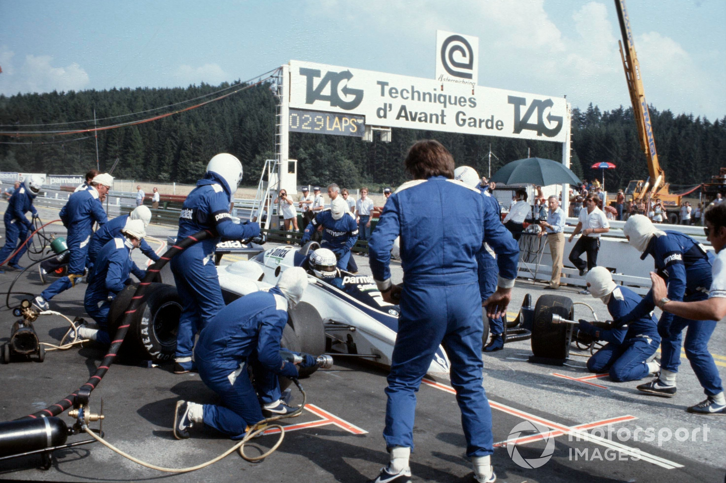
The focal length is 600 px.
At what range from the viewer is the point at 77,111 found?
3.59 m

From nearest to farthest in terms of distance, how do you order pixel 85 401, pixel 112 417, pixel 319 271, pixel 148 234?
1. pixel 85 401
2. pixel 112 417
3. pixel 319 271
4. pixel 148 234

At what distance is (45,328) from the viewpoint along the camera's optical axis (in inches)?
273

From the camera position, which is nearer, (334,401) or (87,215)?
(334,401)

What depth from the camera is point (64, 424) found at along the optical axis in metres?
3.37

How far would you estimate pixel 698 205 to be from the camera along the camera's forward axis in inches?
1289

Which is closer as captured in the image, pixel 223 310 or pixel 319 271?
pixel 223 310

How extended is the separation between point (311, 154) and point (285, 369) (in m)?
58.4

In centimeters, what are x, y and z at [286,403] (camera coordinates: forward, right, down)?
(448, -57, 122)

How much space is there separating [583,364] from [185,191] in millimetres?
39149

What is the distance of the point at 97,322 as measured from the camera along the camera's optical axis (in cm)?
611

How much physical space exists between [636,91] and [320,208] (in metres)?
14.0

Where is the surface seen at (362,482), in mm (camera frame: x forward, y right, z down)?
(3326, -2, 1345)

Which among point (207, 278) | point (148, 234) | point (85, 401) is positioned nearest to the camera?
point (85, 401)

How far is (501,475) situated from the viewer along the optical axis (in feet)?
11.4

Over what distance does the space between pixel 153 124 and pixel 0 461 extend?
1773 inches

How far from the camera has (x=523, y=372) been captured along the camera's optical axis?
611 cm

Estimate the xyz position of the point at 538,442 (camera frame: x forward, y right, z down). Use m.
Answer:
(4.07, 1.20, 1.37)

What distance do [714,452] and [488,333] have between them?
8.55 feet

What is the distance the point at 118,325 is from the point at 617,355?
4.87 metres

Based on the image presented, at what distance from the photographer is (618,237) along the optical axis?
1320cm

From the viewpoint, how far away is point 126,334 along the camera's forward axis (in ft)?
17.6

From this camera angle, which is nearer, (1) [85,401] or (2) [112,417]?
(1) [85,401]
